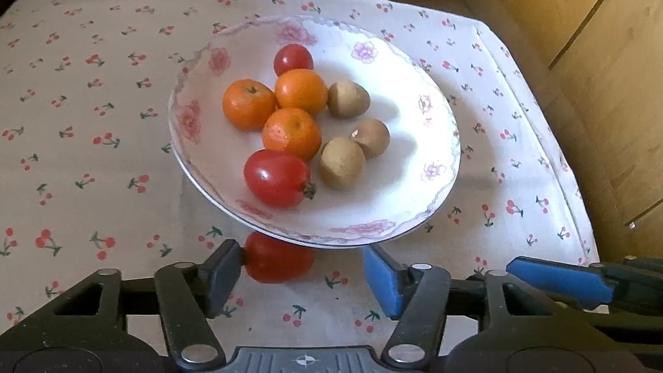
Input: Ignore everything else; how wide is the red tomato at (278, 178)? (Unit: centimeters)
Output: 3.3
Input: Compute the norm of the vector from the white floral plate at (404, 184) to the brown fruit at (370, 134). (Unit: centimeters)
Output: 3.8
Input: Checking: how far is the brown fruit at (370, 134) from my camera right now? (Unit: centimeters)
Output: 20.9
